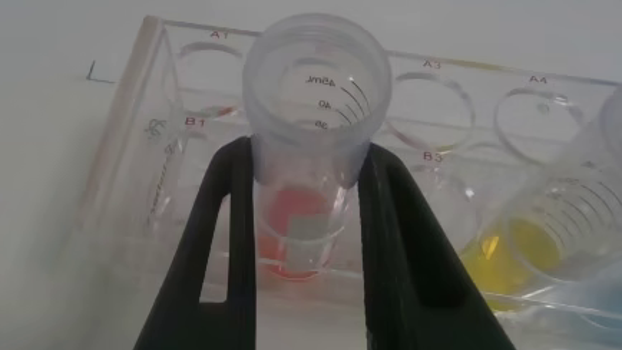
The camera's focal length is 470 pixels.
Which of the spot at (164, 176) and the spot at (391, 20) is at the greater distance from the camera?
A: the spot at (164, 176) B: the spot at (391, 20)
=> B
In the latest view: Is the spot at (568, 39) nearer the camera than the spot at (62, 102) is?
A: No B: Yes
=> A
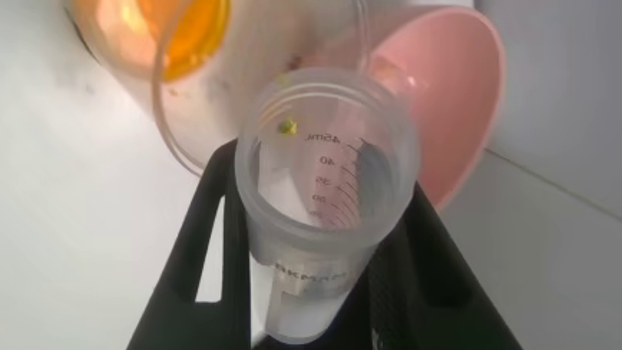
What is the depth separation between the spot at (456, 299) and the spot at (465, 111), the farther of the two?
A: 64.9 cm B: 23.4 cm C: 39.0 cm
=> B
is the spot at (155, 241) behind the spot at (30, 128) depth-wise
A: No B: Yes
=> B
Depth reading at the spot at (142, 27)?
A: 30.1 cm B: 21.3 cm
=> B
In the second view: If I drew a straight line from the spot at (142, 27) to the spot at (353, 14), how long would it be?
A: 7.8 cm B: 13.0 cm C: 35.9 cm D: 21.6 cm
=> B
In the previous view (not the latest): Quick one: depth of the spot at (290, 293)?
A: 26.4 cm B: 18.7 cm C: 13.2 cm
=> B
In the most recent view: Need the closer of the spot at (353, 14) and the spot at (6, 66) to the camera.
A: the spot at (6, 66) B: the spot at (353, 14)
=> A
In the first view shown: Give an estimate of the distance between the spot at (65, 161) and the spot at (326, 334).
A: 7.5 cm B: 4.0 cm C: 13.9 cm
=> C
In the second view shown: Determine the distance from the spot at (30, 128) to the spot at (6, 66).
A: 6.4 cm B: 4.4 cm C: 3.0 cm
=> C
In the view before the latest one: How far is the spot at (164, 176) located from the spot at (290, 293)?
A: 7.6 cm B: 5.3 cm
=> A
